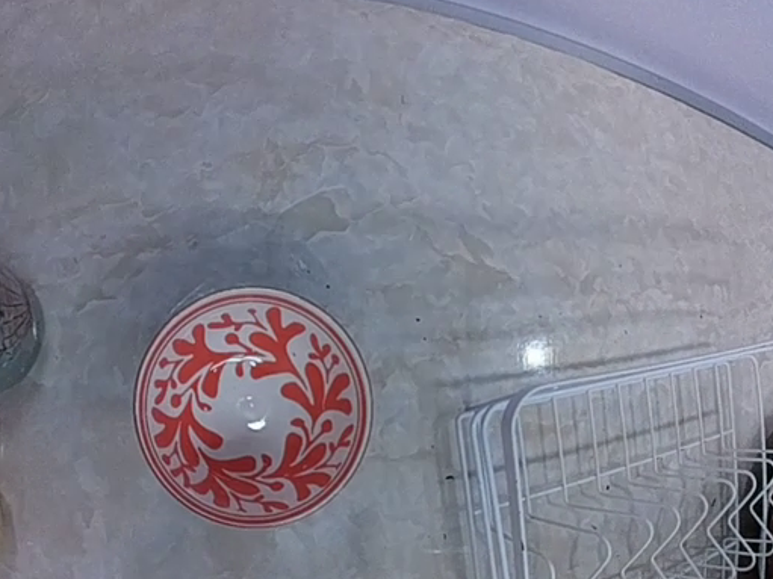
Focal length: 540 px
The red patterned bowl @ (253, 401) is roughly 11.4 cm across.
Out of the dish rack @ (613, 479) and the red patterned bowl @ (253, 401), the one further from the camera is the dish rack.
